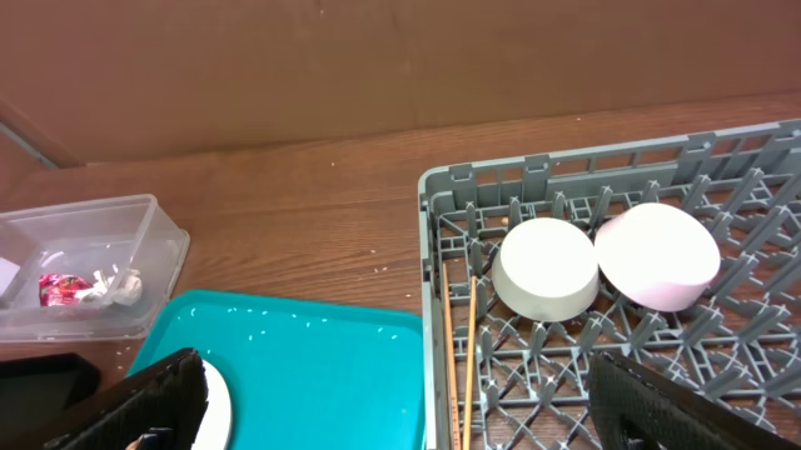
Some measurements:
Question: Which side of the frame should the arm head for if it wants to touch the red wrapper: left or right?
Answer: left

Question: Would the red wrapper mostly fit inside a crop of the image's left half?
Answer: yes

